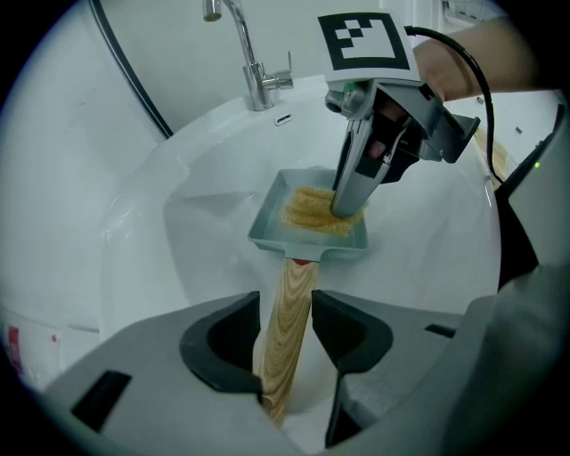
distance from the wooden handle at x=289, y=298 to point x=280, y=227, in centimetres? 13.3
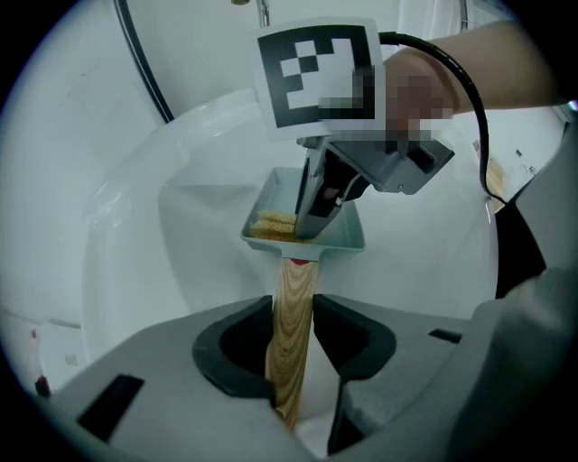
distance from the pan at x=348, y=237 to the wooden handle at x=293, y=337, in centimetres? 18.0
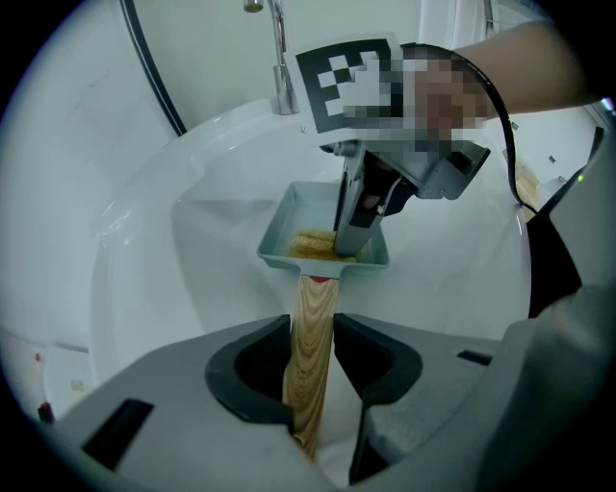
distance from the square pale-green pan at x=308, y=219 to point x=426, y=271, in centimetres? 23.0
